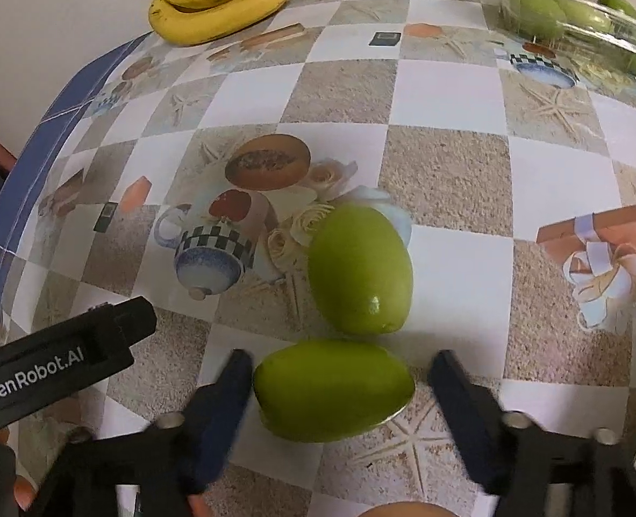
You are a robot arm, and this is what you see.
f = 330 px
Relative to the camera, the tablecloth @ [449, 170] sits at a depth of 5.9 inches.
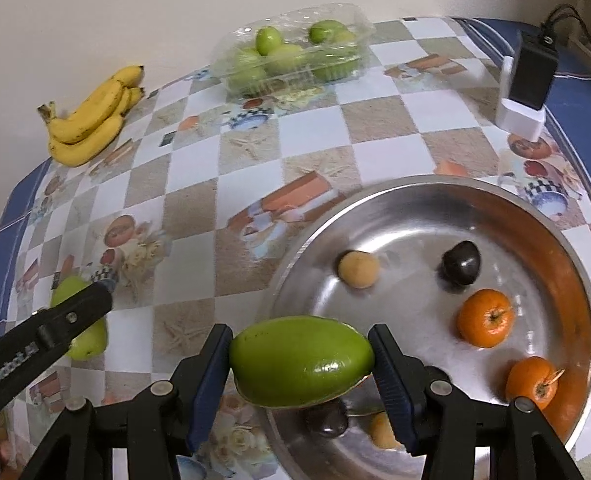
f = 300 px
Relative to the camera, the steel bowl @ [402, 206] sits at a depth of 8.0 inches.
